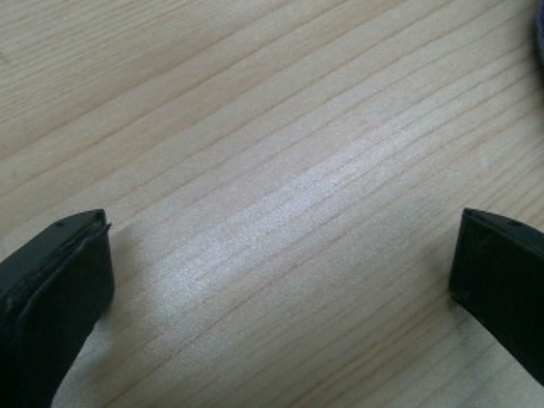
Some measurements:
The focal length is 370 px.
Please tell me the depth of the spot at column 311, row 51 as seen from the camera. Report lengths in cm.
About 12.2 cm from the camera.
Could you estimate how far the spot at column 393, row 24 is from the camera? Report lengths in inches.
Roughly 5.0 in.
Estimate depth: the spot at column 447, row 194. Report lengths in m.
It's about 0.110 m away.
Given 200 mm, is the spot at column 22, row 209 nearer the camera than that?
Yes.
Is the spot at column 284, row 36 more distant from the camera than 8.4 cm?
Yes.
